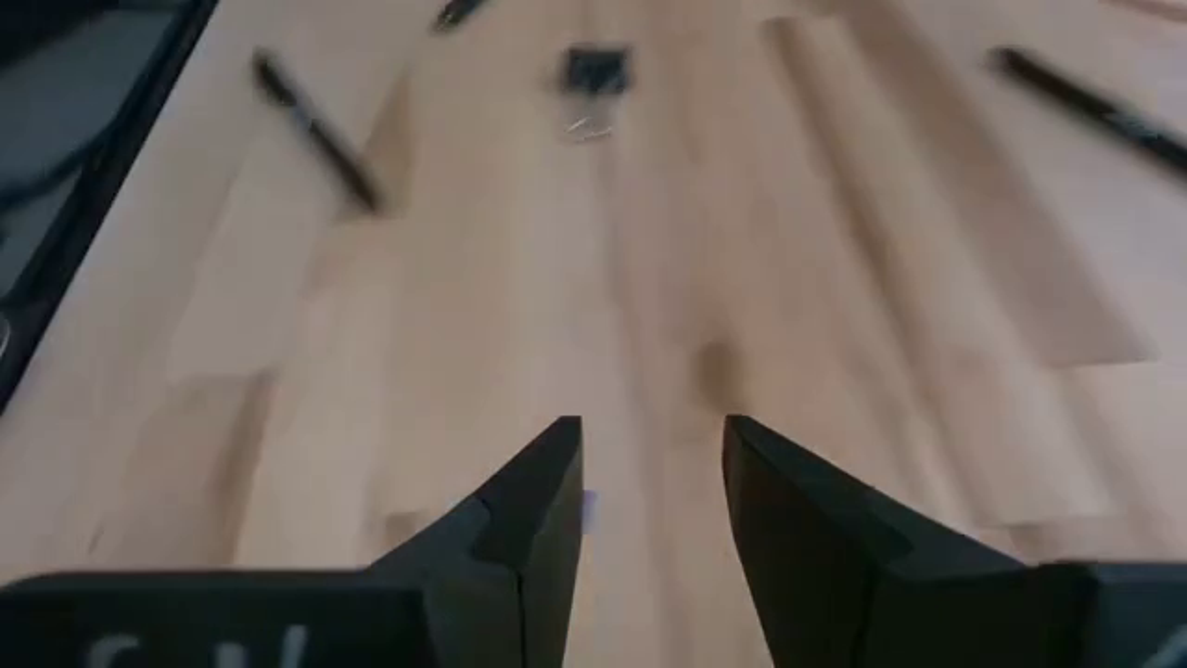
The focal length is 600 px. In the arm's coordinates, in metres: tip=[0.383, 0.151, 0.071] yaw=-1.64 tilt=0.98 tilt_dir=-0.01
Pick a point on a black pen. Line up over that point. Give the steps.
Black pen: pixel (1110, 114)
Where the gripper would land: (665, 555)
Offset right in the picture ≈ 0.211 m
Offset up in the picture ≈ 0.189 m
Picture right, in the arm's axes = (cos(yaw), sin(yaw)) = (cos(-1.64), sin(-1.64)) = (-0.069, -0.998)
Picture up, in the arm's axes = (-sin(yaw), cos(yaw)) = (0.998, -0.069)
Move = offset right · picture right + offset up · picture up = 0.211 · (-0.069, -0.998) + 0.189 · (0.998, -0.069) = (0.174, -0.224) m
Goal = tip + move = (0.383, 0.151) + (0.174, -0.224) = (0.557, -0.073) m
Distance to move = √(0.174² + (-0.224)²) = 0.284 m
Already lined up (within 0.02 m)? 0.284 ≥ 0.02, so no
